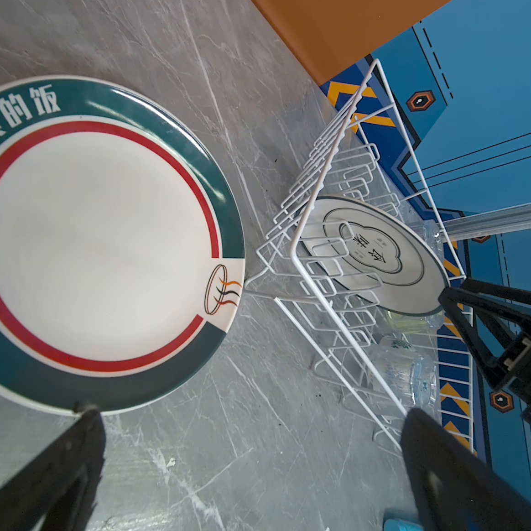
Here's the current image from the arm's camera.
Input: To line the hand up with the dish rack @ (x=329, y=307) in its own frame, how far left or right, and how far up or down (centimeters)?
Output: 5.8 centimetres to the right; 5.3 centimetres down
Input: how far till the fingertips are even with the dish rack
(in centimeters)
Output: approximately 12.9 centimetres
